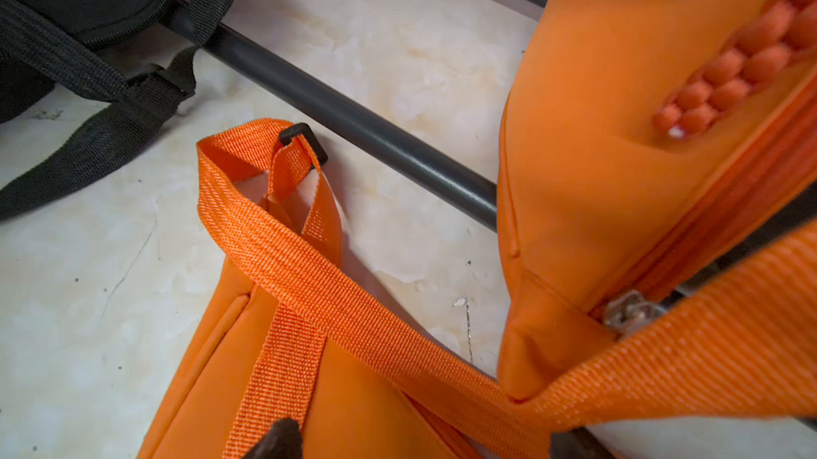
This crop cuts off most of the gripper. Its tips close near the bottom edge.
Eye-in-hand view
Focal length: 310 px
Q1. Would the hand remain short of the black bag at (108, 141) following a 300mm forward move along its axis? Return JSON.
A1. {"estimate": false}

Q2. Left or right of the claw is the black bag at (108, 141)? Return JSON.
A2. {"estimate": "left"}

